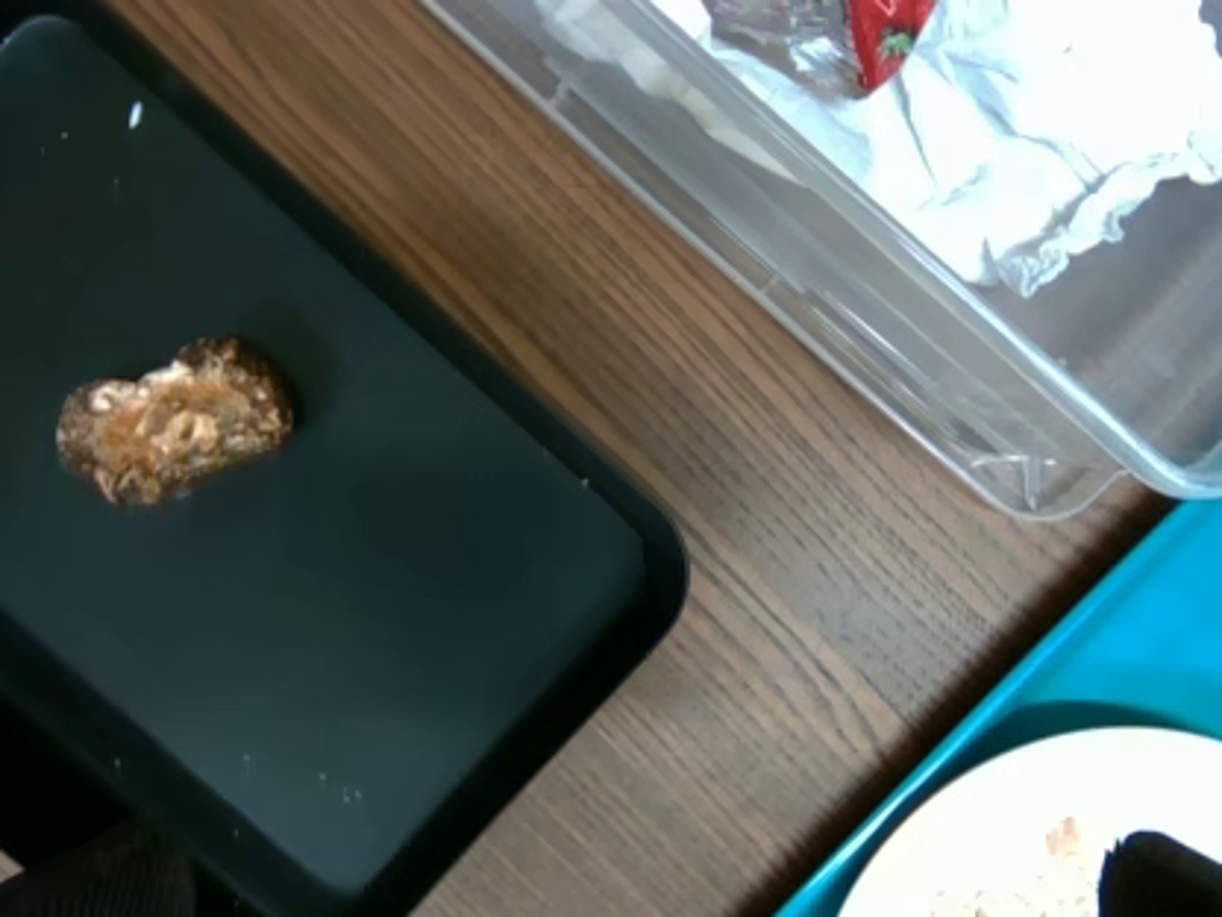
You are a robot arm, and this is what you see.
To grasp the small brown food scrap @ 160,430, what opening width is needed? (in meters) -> It measures about 0.033 m.
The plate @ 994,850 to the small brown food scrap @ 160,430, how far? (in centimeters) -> My estimate is 27.8 cm.
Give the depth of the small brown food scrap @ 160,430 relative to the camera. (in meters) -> That's 0.266 m.
